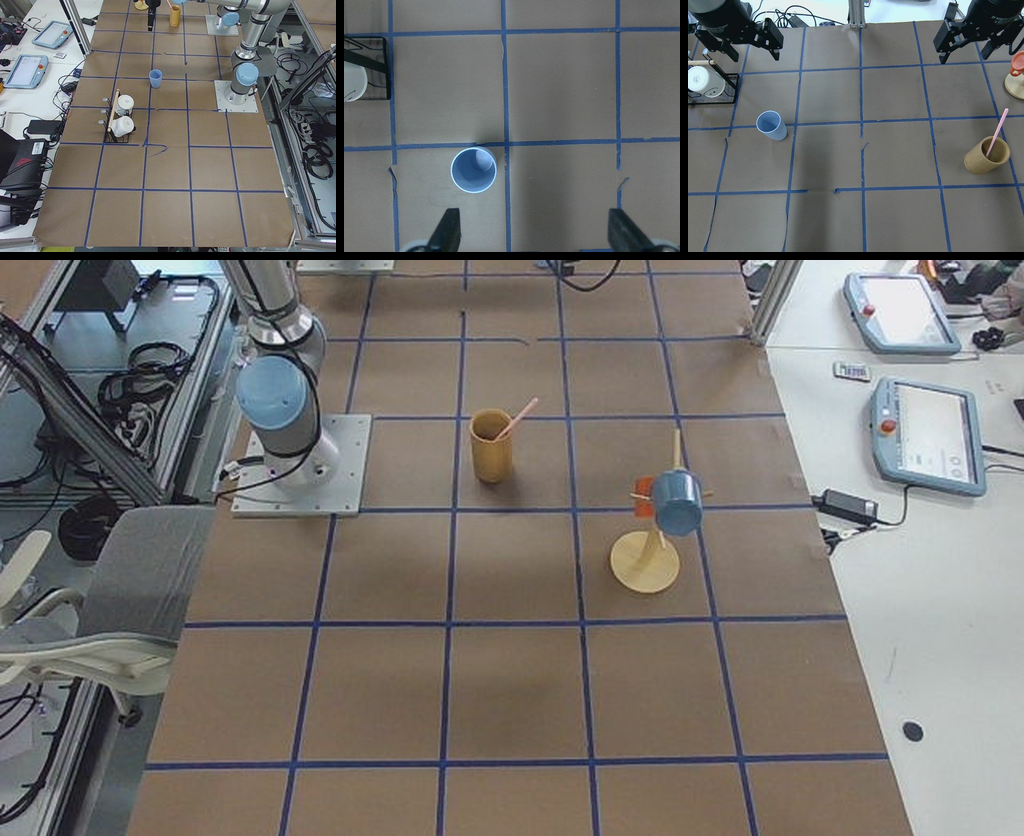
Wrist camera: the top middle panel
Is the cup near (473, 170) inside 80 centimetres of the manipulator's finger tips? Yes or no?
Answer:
yes
